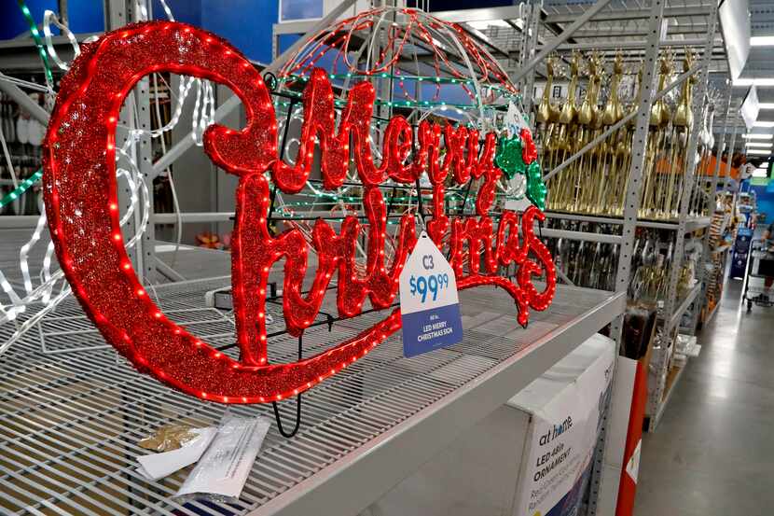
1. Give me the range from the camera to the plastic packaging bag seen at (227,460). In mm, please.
Roughly 977mm
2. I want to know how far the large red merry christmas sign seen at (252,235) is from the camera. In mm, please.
Roughly 1031mm
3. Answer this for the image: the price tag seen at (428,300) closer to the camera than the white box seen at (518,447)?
Yep
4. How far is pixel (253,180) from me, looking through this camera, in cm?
Roughly 101.5cm
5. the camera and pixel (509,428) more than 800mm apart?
Yep
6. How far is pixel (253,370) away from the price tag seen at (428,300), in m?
Roughly 0.338m
